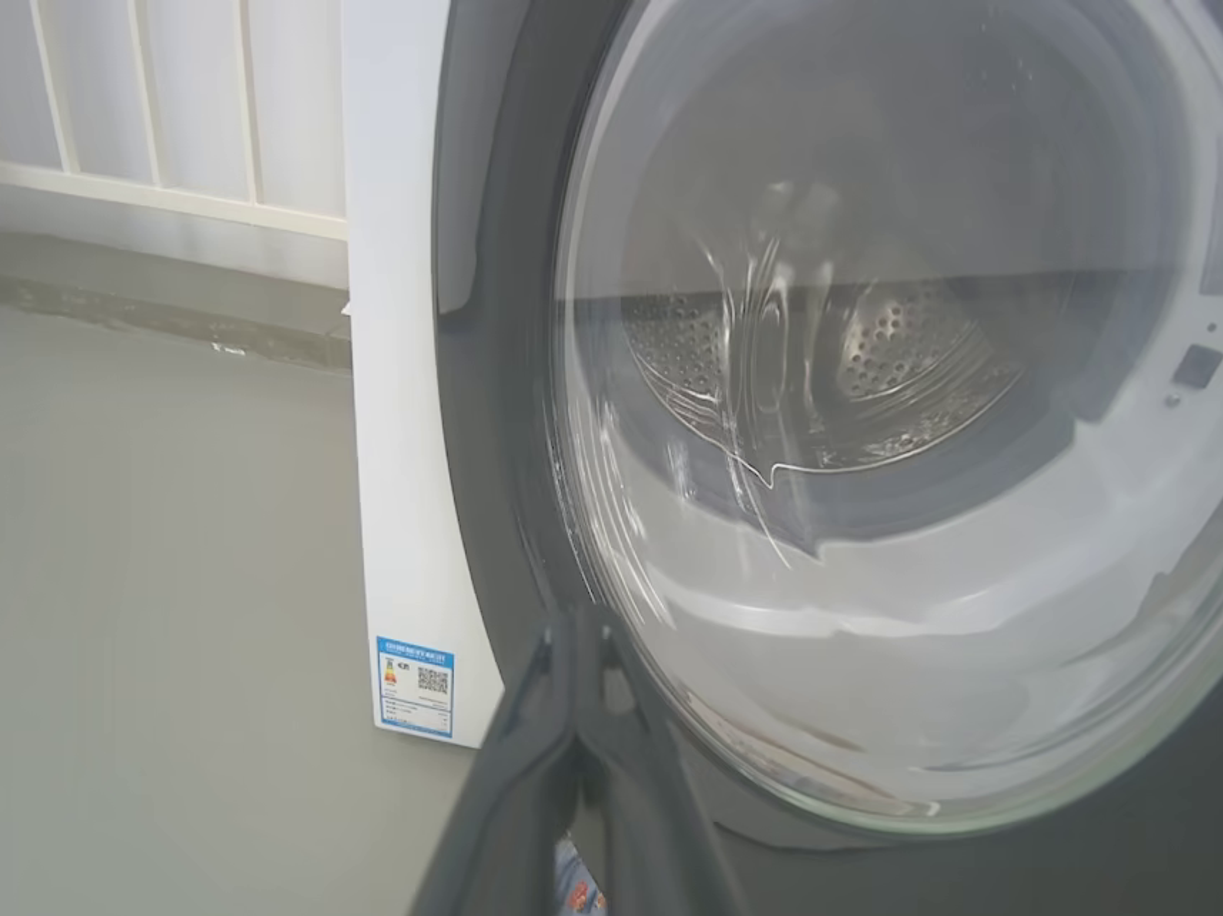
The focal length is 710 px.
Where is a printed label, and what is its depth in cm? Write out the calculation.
Pixel: (410, 665)
Edge pixels: (378, 687), (453, 687)
Span in pixels = 453 - 378 = 75 px
Actual span ≈ 6.4 cm
Depth = focal length * actual span / span in pixels = 710 * 6.4 / 75 = 60.6 cm
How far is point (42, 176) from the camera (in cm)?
109.1
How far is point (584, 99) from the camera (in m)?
0.327
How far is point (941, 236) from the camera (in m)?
0.385
